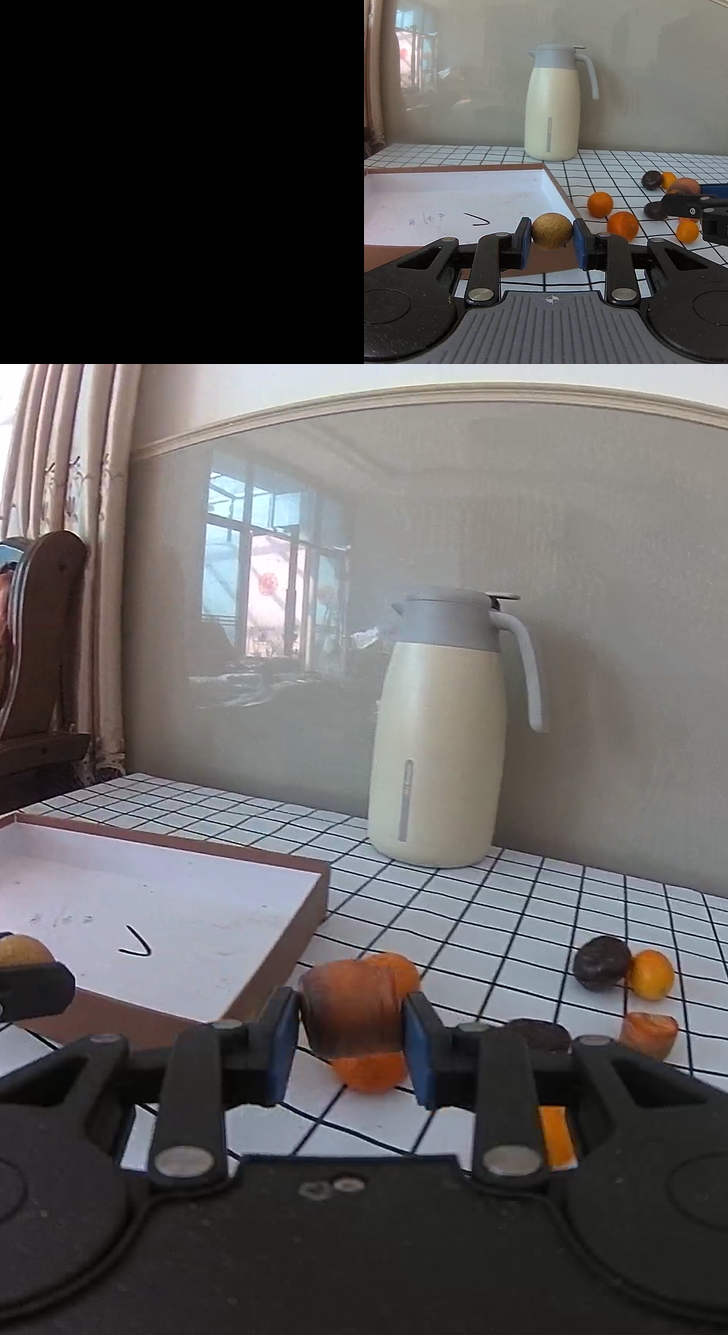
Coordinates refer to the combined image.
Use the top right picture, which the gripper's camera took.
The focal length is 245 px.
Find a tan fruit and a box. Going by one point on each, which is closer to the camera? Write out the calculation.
Tan fruit: at (552, 230), depth ≈ 13.8 cm
Box: at (438, 200), depth ≈ 36.4 cm
Depths: 13.8 < 36.4
Closer: tan fruit
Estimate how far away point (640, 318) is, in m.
0.05
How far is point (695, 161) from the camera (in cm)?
63.3
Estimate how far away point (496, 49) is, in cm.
61.9
